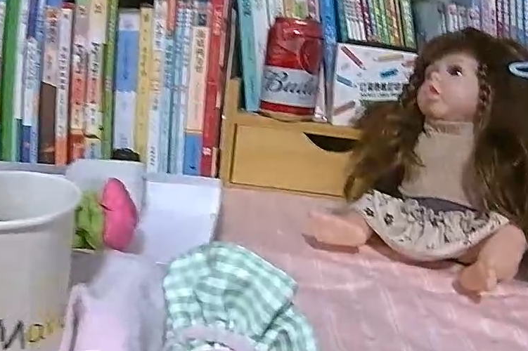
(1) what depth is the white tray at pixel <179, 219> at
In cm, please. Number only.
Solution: 46.7
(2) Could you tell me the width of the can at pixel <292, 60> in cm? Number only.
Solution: 6.2
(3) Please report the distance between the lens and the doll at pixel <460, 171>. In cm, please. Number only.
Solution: 41.8
